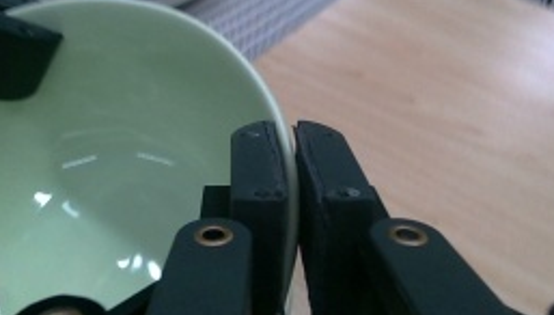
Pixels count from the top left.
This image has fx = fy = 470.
### Estimate the distance between the camera and the spot at pixel <151, 149>. (in centimetres) Just the number.
15.0

### Measure the bowl at <57, 177> to the spot at pixel <270, 283>, straight line. (in centimetres) Just the number.
10.4

### camera to the spot at pixel <11, 59> longer than camera to the bowl at <57, 177>?
no

### The spot at pixel <270, 283> — depth? (in centimetres) Just the number.
7.5

### between the spot at pixel <520, 29> and the spot at pixel <39, 100> which is further from camera
spot at pixel <520, 29>

